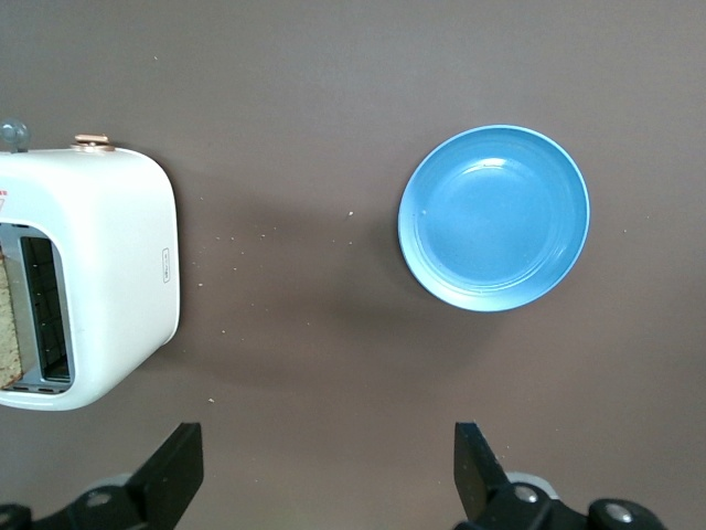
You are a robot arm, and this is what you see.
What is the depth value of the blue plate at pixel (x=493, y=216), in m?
~0.466 meters.
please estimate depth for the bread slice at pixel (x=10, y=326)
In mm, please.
~353 millimeters.
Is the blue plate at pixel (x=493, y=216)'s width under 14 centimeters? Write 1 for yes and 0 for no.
0
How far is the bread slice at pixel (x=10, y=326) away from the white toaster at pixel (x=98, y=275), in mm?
~88 millimeters.
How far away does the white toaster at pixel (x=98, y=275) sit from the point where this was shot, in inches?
~13.7 inches.
